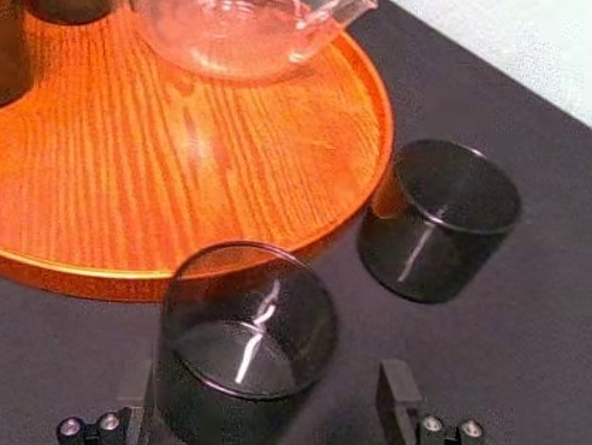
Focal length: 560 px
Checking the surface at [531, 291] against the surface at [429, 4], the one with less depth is the surface at [531, 291].
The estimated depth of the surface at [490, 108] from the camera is 44cm.
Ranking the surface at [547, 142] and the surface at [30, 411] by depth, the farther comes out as the surface at [547, 142].
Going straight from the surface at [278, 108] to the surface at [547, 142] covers 20cm.
